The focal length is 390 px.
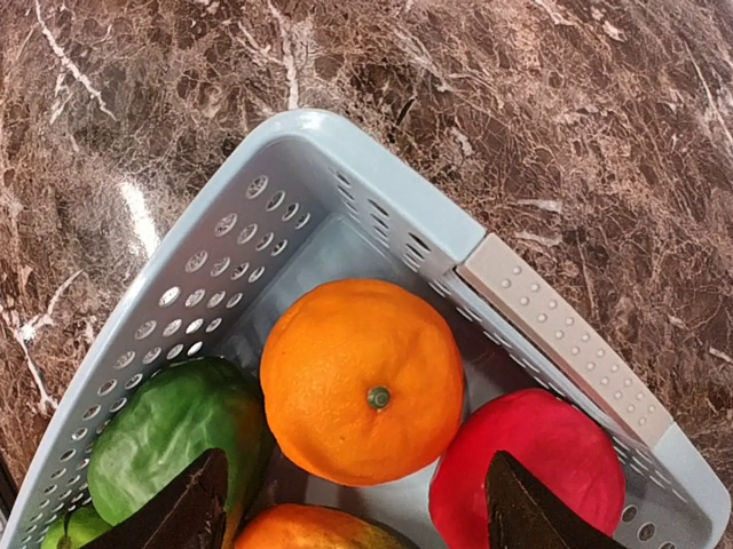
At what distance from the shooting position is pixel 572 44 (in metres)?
0.17

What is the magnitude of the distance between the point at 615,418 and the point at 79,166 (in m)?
0.30

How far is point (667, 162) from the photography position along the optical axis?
0.531 feet

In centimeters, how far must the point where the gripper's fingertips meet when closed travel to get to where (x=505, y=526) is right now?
4.1

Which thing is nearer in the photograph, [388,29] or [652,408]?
[652,408]

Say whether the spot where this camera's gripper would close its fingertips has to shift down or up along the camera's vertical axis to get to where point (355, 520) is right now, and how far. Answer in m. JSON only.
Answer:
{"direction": "down", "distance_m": 0.057}

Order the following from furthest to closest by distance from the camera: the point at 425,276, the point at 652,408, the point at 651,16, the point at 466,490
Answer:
the point at 651,16
the point at 425,276
the point at 466,490
the point at 652,408

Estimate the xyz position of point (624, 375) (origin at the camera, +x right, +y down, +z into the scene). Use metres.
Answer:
(0.070, 0.026, 0.084)

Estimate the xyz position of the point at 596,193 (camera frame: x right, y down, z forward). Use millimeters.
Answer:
(119, -40, 167)

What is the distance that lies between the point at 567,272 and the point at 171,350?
0.18 metres

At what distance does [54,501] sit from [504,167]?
0.28m

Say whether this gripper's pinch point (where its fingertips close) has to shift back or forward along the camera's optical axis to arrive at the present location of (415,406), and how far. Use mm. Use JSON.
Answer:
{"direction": "forward", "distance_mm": 18}

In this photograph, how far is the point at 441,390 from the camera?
0.12 meters

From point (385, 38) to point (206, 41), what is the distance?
0.11m

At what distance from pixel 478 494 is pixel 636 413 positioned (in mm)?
56

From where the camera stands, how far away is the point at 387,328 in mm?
115

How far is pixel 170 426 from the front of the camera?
12.4 cm

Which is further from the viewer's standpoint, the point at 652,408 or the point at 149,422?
the point at 149,422

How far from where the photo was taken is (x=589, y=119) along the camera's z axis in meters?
0.17

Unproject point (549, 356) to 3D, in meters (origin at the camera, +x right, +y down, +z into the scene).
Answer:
(0.054, 0.023, 0.099)

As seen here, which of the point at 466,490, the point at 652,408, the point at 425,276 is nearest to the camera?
the point at 652,408

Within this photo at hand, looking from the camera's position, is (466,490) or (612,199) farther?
(612,199)

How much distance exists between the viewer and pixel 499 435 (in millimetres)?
117

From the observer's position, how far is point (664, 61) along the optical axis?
0.535 feet

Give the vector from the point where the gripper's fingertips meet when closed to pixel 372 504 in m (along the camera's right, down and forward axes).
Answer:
(0.008, 0.061, 0.077)

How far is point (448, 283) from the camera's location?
0.401 ft

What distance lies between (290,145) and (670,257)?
0.19 metres
